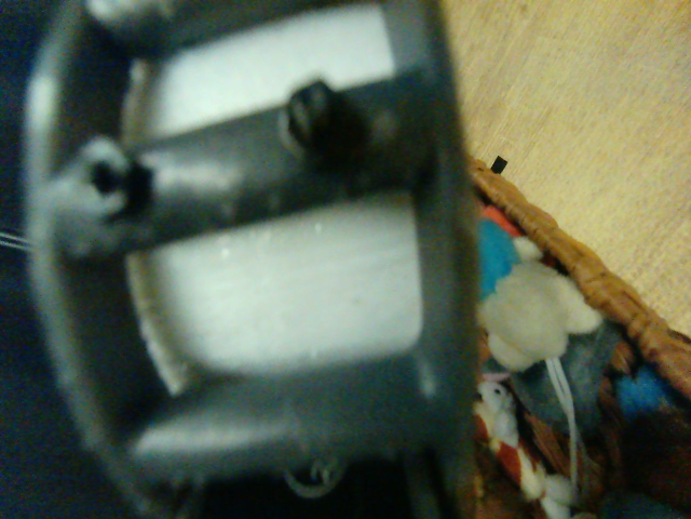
Prompt: From the camera, how far is the point at (x=601, y=197)? Answer in a sentence.
Response: The camera is separated from the point at (x=601, y=197) by 157 mm.

Prompt: How much distance separates the camera from the point at (x=522, y=22)? Answer in a sentence.
Response: The distance between the camera and the point at (x=522, y=22) comes out to 227 mm.

Prompt: What's the depth of the point at (x=554, y=111) in this frame? Answer in a sentence.
Response: The picture puts the point at (x=554, y=111) at a depth of 192 mm.

Prompt: Which is farther away in this picture, the point at (x=514, y=77) or the point at (x=580, y=211)? Answer in a sentence.
Response: From the camera's viewpoint, the farther of the point at (x=514, y=77) and the point at (x=580, y=211) is the point at (x=514, y=77).

Prompt: I'd like the distance from the camera to the point at (x=501, y=125). Answer in a sentence.
Response: The camera depth at the point at (x=501, y=125) is 233 mm.

Prompt: depth from camera for the point at (x=619, y=142)
Answer in a sentence.
Response: The point at (x=619, y=142) lies at roughly 153 mm from the camera.

